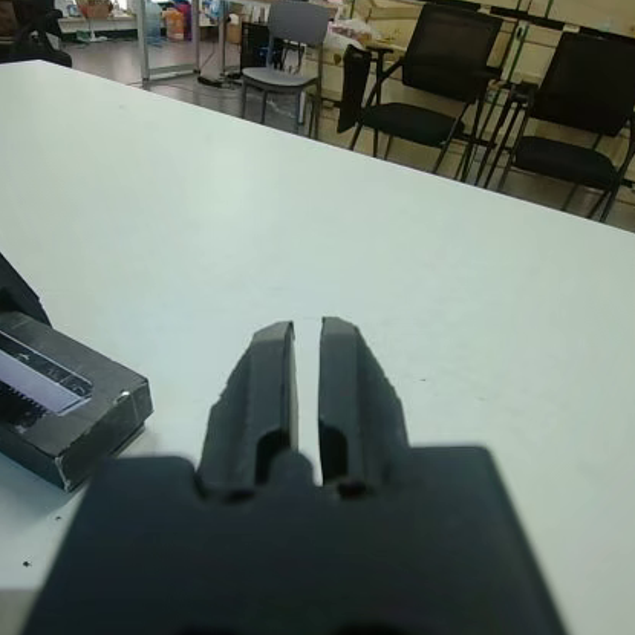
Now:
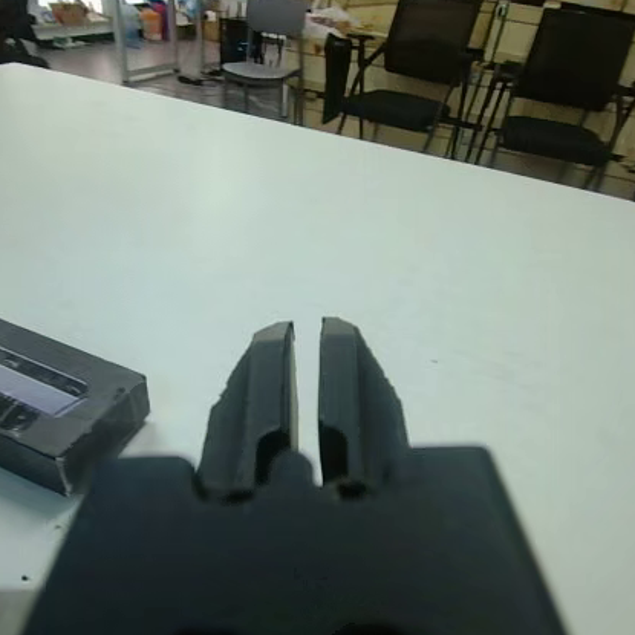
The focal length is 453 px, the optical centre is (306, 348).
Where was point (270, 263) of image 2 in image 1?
[275, 274]
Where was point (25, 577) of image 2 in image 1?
[26, 563]
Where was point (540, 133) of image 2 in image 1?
[553, 155]
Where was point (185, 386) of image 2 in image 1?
[187, 390]
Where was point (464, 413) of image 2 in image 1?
[452, 432]
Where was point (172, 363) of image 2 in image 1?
[175, 367]
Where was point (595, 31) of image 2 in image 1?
[613, 57]
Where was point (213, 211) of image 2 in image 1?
[224, 220]
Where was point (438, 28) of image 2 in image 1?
[457, 45]
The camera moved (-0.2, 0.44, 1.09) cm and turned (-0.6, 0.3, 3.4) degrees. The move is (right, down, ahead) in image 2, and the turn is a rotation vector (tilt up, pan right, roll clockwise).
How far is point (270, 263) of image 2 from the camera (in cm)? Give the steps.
In image 1: (275, 274)
Lens distortion: small
With the camera's turn undone = (275, 274) rotated by (0.6, -0.3, -3.4) degrees = (268, 271)
Disparity in y = 271 - 263 = 8 px, too small to triangulate
Depth by eye ≈ 35.9 cm
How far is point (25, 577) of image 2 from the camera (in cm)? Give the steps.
In image 1: (26, 563)
Lens distortion: small
With the camera's turn undone = (26, 563) rotated by (0.6, -0.3, -3.4) degrees = (37, 574)
Disparity in x = 37 - 25 = 12 px
Pixels from centre = 37 - 306 = -269 px
Depth = (focal length × move right - pixels from centre × move ahead) / disparity = (453 × (-0.2) - (-269) × 1.09) / 12 = (-90.6 - (-293.21)) / 12 = 202.61 / 12 = 16.9 cm
